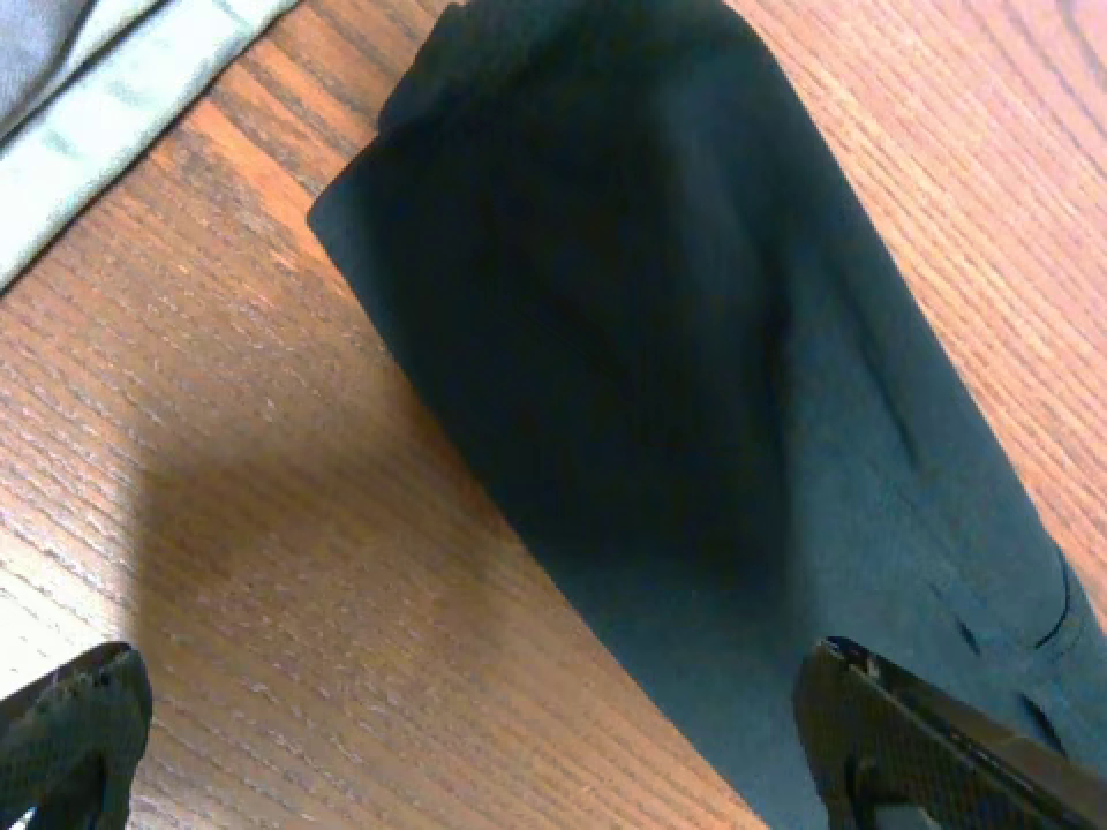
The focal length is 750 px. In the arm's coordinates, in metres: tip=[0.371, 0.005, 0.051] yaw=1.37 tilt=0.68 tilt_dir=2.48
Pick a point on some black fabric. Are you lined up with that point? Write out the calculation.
Black fabric: at (596, 231)
Where the gripper would land if lowered vertically: (368, 618)
Gap right in the picture ~ 0.049 m
Gap up in the picture ~ 0.087 m
Picture right, in the arm's axes = (cos(yaw), sin(yaw)) = (cos(1.37), sin(1.37)) = (0.199, 0.980)
Picture up, in the arm's axes = (-sin(yaw), cos(yaw)) = (-0.980, 0.199)
Move = gap right * picture right + gap up * picture up = 0.049 * (0.199, 0.980) + 0.087 * (-0.980, 0.199) = (-0.076, 0.065) m
New position = tip + move = (0.371, 0.005) + (-0.076, 0.065) = (0.295, 0.070) m
Length of the move = sqrt((-0.076)**2 + 0.065**2) = 0.100 m
Lined up (within 0.02 m)? 0.100 >= 0.02, so no
